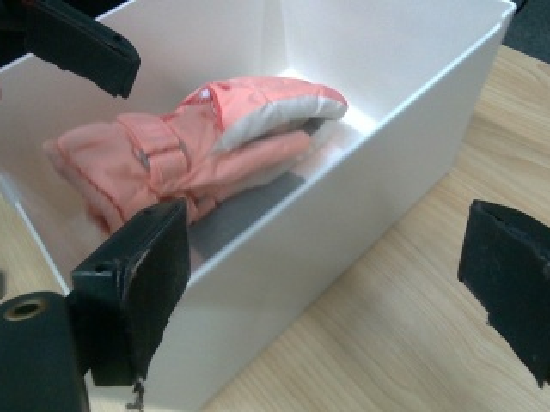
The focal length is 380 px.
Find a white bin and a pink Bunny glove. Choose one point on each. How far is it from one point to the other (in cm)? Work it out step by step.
White bin: pixel (401, 52), depth ~ 28.6 cm
Pink Bunny glove: pixel (208, 150), depth ~ 23.3 cm
Offset across the image ~ 16.0 cm
Depth offset = 28.6 - 23.3 = 5.3 cm
Straight-line distance = sqrt(offset across the image**2 + depth offset**2) = sqrt(16.0**2 + 5.3**2) = 16.9 cm
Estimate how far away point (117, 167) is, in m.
0.206
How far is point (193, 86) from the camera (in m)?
0.344
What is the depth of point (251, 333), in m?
0.226
